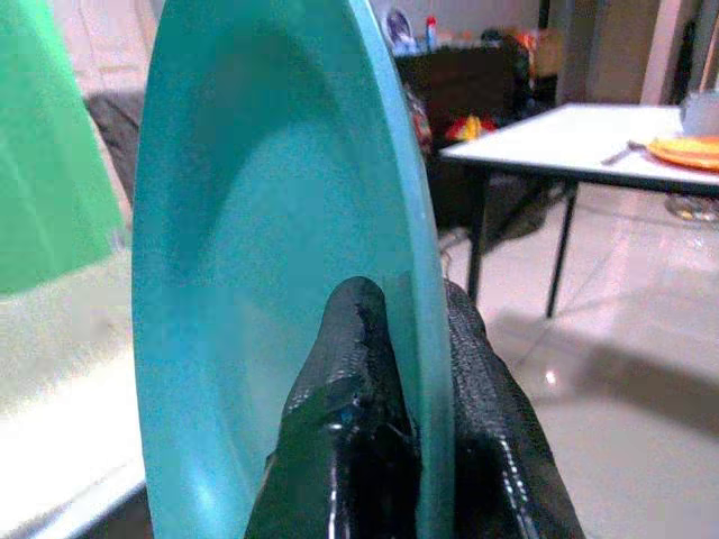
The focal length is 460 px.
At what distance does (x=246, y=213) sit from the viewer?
0.157 m

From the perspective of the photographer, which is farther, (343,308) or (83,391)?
(83,391)

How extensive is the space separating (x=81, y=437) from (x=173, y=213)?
23.8 centimetres

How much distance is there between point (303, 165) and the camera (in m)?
0.120

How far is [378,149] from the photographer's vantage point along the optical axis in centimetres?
7.6

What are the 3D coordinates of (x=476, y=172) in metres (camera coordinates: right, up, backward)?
(0.233, 0.189, -0.889)

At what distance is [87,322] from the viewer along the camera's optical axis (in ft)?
1.624

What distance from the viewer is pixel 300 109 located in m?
0.114

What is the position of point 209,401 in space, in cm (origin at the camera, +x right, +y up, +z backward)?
(-6.5, -5.9, -20.0)

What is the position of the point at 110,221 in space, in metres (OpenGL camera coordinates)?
(-0.307, 0.058, -0.563)

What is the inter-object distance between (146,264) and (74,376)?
0.273m

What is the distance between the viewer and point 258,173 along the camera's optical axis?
0.473 feet

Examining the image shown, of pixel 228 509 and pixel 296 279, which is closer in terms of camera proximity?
pixel 296 279

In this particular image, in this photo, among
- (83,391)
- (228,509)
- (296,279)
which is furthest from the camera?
(83,391)

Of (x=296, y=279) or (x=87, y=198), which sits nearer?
(x=296, y=279)

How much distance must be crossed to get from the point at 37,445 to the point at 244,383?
0.855 ft

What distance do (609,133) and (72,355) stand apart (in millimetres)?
1007

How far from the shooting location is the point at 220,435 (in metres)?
0.193

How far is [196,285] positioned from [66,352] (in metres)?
0.337

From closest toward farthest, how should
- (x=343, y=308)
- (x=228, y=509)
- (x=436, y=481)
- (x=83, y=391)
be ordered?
(x=436, y=481) → (x=343, y=308) → (x=228, y=509) → (x=83, y=391)

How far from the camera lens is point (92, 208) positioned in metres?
0.546

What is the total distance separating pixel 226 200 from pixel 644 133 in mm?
993

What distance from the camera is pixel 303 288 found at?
0.417 feet
